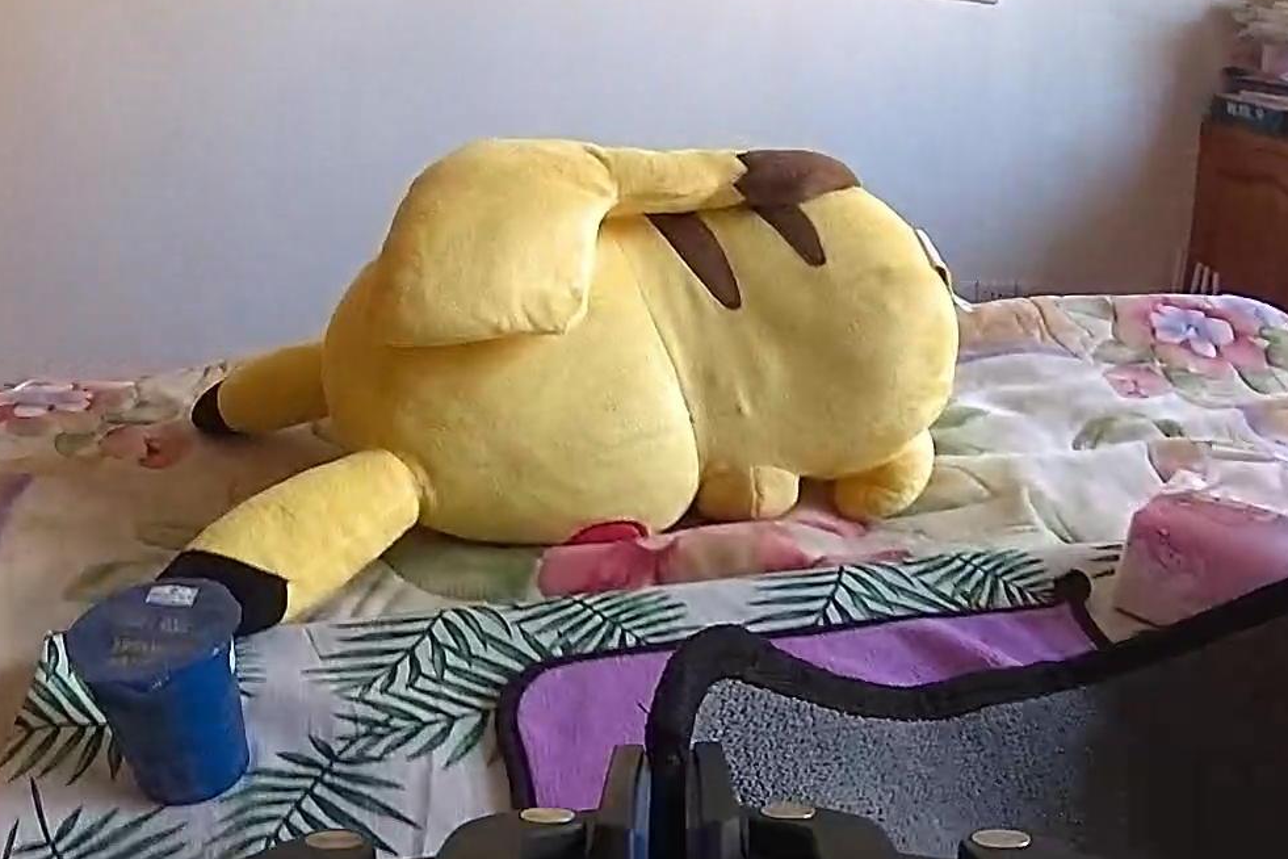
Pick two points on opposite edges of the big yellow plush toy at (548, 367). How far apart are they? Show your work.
Actual span ≈ 22.2 cm
Edges: (508, 140), (579, 535)
Span in pixels = √((579 - 508)² + (535 - 140)²) = 401 px
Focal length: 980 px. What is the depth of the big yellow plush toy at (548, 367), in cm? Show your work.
Depth = focal length × actual span / span in pixels = 980 × 22.2 / 401 = 54.3 cm
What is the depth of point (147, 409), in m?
0.68
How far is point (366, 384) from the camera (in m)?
0.49
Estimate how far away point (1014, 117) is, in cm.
152.4
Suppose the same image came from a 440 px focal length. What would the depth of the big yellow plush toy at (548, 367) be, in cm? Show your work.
Depth = focal length × actual span / span in pixels = 440 × 22.2 / 401 = 24.4 cm
